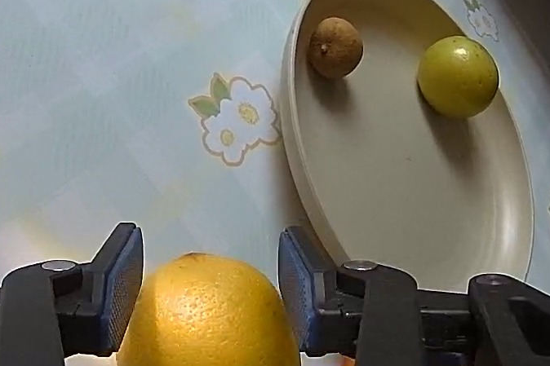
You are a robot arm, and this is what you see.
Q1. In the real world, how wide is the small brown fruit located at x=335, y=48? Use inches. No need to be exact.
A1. 1 in

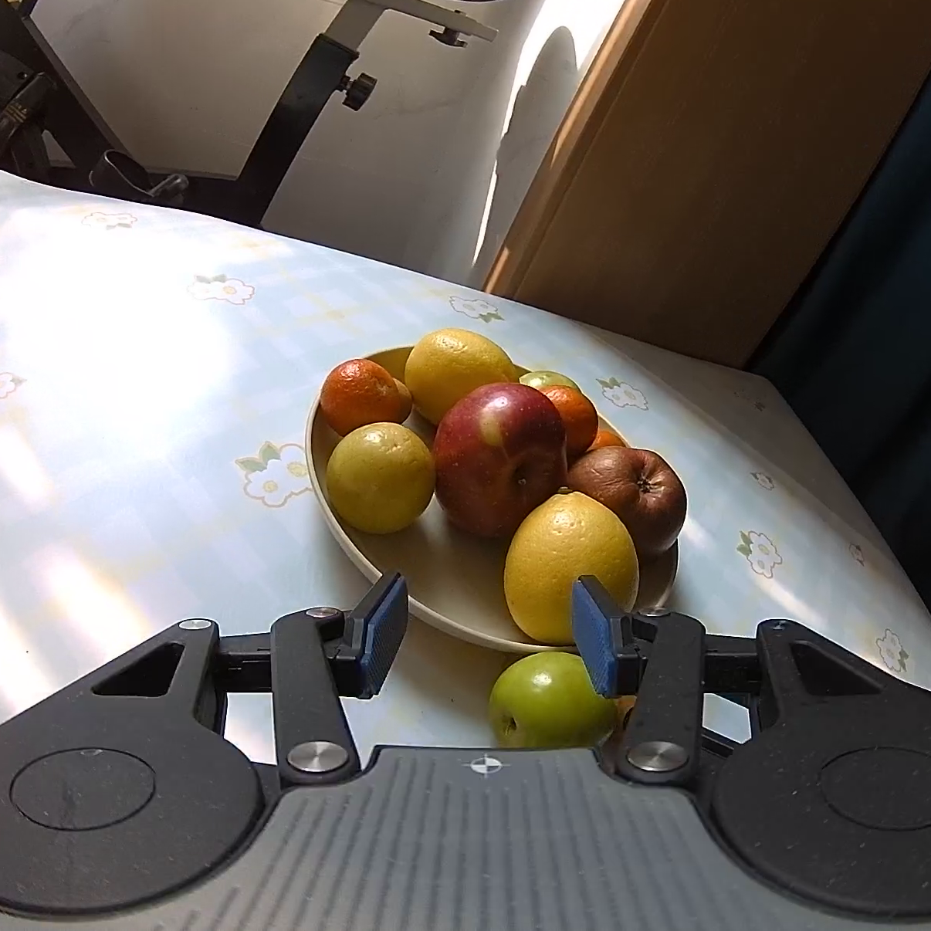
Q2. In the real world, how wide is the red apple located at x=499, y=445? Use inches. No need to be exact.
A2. 2 in

